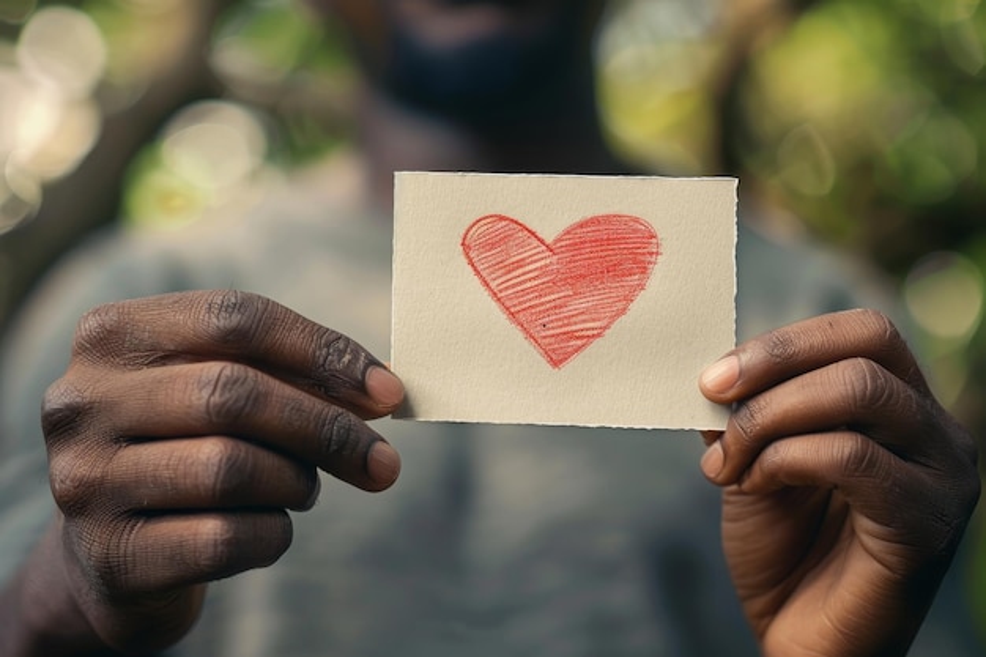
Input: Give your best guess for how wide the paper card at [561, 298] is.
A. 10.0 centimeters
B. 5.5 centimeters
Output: A.
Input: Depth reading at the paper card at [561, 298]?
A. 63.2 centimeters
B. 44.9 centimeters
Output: B.
